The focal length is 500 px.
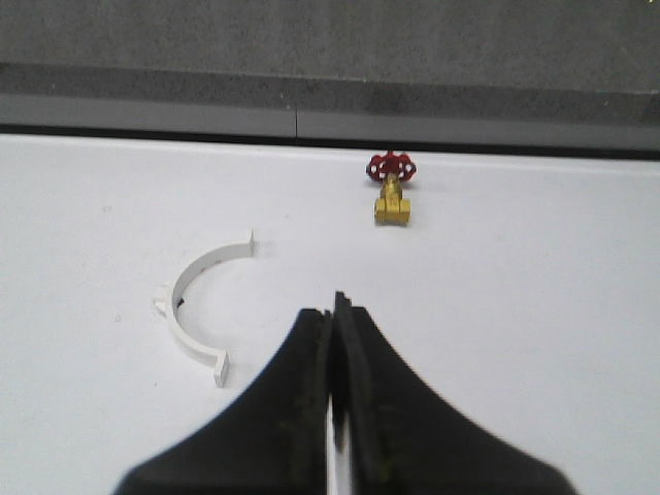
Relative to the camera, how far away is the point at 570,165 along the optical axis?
58.1 cm

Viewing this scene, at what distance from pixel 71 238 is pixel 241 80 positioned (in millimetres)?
230

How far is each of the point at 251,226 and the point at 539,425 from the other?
11.99 inches

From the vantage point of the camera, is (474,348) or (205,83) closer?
(474,348)

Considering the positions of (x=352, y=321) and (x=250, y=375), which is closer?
(x=352, y=321)

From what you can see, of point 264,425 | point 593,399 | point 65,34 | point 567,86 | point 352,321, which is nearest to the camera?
point 264,425

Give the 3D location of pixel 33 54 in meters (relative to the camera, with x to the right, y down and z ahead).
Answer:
(-0.316, -0.181, 0.542)

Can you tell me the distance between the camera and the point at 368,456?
6.6 cm

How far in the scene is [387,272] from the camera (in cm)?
46.8

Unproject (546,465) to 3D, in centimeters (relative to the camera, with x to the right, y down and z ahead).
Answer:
(2.6, 2.9, 6.2)

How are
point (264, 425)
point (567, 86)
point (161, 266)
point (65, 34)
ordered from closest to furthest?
point (264, 425)
point (161, 266)
point (567, 86)
point (65, 34)

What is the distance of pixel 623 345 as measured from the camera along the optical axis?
41.9cm

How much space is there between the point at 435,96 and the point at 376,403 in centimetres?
50.0

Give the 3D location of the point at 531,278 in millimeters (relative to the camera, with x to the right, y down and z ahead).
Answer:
(184, 50, 466)

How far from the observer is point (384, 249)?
19.25 inches

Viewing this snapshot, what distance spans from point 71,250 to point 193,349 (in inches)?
6.89

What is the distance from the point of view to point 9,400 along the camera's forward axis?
0.378m

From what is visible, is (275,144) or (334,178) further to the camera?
(275,144)

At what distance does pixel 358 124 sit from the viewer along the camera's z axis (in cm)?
57.7

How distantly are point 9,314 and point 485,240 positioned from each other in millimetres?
432

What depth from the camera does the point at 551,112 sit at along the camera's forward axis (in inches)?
21.59

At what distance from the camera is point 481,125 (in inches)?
22.45

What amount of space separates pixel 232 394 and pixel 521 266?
28.3 cm
